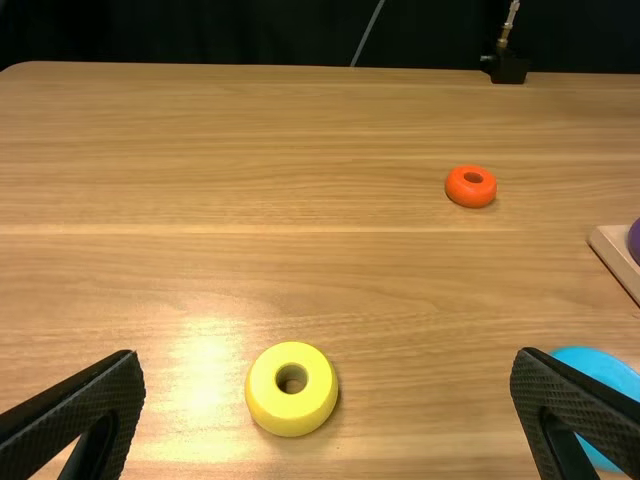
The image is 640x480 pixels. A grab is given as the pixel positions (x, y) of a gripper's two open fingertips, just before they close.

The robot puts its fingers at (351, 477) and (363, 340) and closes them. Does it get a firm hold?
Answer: No

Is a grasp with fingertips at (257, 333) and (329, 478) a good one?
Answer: Yes

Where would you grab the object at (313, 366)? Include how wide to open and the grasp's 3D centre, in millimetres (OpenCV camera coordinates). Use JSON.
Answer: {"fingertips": [[226, 400], [356, 390]], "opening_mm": 69, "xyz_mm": [-16, 84, 207]}

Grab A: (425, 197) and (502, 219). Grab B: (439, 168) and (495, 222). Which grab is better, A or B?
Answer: B

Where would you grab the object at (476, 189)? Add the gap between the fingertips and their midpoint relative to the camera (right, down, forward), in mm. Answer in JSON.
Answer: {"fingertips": [[432, 182], [505, 203]], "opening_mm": 65, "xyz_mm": [129, -40, 346]}

